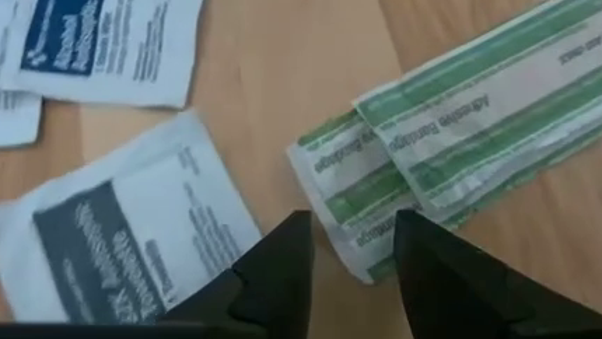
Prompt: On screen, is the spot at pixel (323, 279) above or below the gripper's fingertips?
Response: below

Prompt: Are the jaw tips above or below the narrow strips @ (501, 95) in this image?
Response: below

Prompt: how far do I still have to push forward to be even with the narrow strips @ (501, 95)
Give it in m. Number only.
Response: 0.009

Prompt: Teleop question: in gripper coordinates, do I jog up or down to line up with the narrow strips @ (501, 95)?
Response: up

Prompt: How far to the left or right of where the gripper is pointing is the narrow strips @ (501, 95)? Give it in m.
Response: right: 0.034

